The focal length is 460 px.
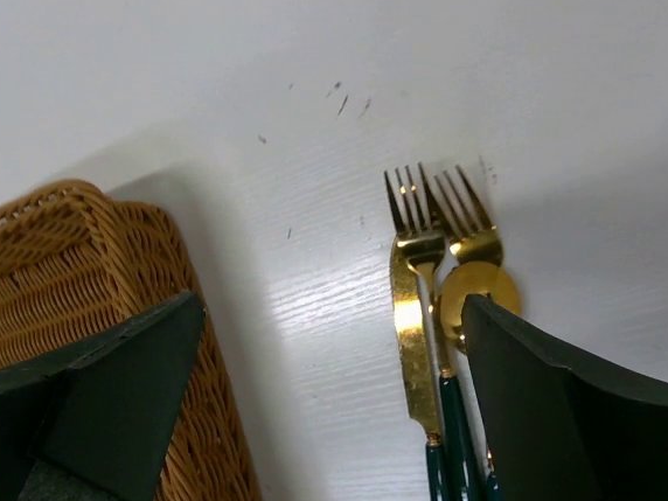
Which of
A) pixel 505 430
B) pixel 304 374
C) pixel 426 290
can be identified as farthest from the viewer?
pixel 304 374

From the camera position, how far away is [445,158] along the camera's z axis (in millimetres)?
234

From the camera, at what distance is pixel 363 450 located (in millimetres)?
261

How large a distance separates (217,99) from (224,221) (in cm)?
7.7

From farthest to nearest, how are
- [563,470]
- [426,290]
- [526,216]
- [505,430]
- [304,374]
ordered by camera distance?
1. [304,374]
2. [426,290]
3. [526,216]
4. [505,430]
5. [563,470]

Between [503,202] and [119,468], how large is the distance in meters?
0.193

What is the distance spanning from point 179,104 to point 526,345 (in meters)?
0.275

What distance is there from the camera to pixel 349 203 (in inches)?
10.10

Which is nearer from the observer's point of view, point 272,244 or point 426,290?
point 426,290

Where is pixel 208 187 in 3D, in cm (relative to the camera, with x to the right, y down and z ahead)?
(-8.0, -4.0, 29.5)

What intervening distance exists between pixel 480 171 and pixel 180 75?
0.203 metres

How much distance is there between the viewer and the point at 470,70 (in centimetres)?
22.7

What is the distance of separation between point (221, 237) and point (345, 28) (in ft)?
0.475

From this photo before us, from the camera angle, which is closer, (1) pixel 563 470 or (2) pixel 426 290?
(1) pixel 563 470

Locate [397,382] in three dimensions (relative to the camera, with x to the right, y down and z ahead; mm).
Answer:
(35, 72, 251)

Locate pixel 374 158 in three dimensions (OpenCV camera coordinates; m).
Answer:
(0.022, -0.050, 0.249)

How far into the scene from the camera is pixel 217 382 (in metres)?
0.286

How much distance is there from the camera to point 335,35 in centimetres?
25.5

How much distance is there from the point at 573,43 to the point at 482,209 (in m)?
0.087

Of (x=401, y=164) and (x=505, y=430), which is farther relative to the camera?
(x=401, y=164)

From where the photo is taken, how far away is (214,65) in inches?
11.38

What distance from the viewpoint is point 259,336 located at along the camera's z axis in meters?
0.285

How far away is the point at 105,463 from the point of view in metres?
0.094
